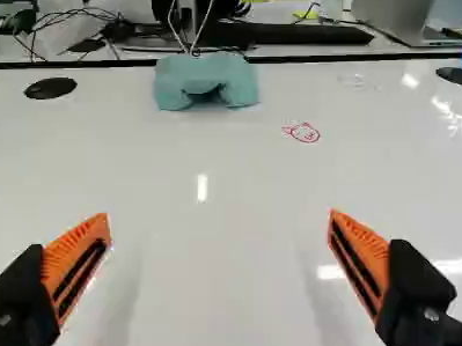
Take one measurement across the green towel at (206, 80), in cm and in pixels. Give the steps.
Physical size ~ 17.7 cm
Endpoints: (155, 83), (255, 78)
Size in pixels = sqrt((255 - 155)**2 + (83 - 78)**2) = 100 px
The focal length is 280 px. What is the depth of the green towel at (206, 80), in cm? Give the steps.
Distance from the camera = focal length * physical size / size in pixels = 280 * 17.7 / 100 = 49.6 cm
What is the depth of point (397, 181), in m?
0.336
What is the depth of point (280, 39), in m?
0.688
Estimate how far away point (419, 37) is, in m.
0.655
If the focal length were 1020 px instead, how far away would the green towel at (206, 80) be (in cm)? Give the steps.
Distance from the camera = focal length * physical size / size in pixels = 1020 * 17.7 / 100 = 180.5 cm
